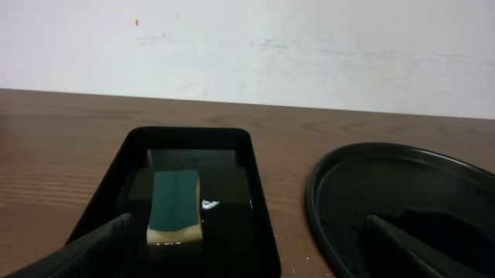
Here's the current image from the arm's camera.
[request] Grasp planning: width of the sponge? Tell me briefly.
[reply] Approximately 2.1 in.
[request] Measure how far the sponge at 174,225 and the rectangular tray at 212,150 are from each other. Tell me briefly.
[reply] Approximately 7.0 in.
